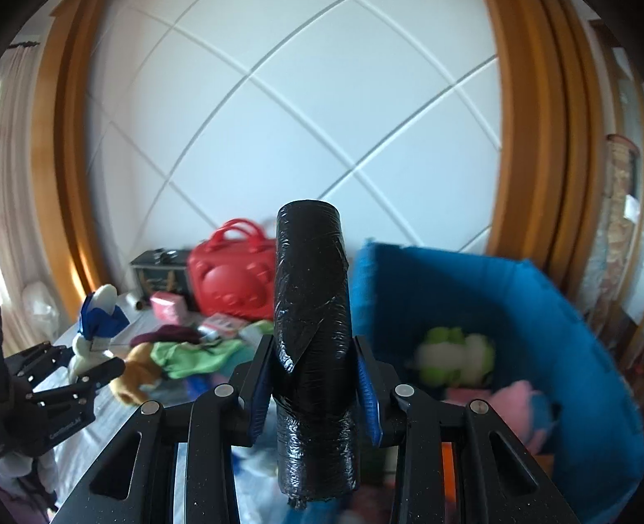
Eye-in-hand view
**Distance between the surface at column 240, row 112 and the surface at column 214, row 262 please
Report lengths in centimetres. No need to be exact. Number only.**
44

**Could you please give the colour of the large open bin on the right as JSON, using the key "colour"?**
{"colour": "blue"}

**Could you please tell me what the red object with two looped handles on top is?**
It is a red handbag.

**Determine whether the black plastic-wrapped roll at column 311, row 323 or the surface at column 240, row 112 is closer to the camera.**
black plastic-wrapped roll at column 311, row 323

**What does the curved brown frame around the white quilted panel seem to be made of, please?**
It seems to be made of wood.

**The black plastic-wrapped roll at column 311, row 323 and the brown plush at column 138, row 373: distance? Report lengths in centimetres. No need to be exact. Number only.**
53

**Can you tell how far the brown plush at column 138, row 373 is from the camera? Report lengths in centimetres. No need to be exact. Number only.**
40

